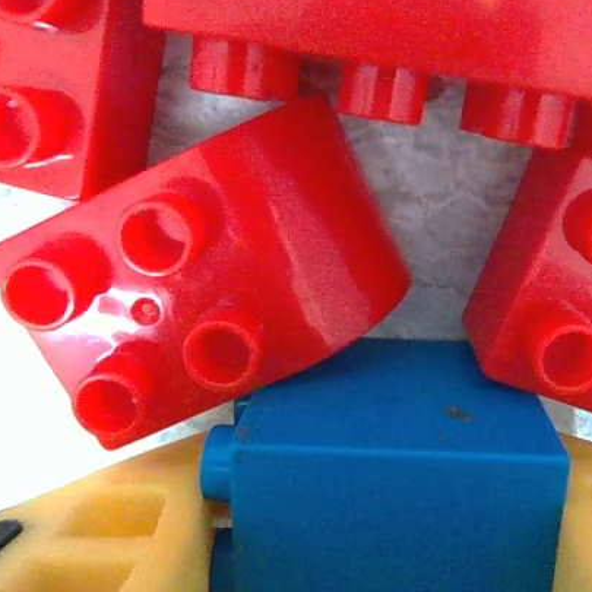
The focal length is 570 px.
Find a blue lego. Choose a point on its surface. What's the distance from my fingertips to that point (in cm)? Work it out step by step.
Where the fingertips would meet: pixel (376, 458), depth ≈ 9.3 cm
Blue lego: pixel (383, 471), depth ≈ 6.5 cm
Forward = object depth - fingertip depth = 6.5 - 9.3 = -2.8 cm
Right of the fingertips ≈ 0.0 cm
Down from the fingertips ≈ -0.9 cm
Straight-line distance = √(forward² + right² + down²) = √((-2.8)² + 0.0² + (-0.9)²) = 2.9 cm
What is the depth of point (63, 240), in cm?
7.4
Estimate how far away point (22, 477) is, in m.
0.101
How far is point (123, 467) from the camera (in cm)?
7.7
